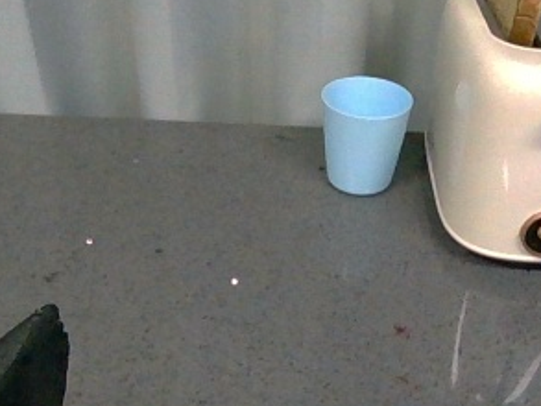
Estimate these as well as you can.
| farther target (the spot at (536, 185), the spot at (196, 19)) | The spot at (196, 19) |
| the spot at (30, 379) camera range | 8.9 centimetres |
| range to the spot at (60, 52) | 73.1 centimetres |
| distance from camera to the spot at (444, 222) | 58.1 centimetres |
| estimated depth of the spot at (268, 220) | 61.3 centimetres |
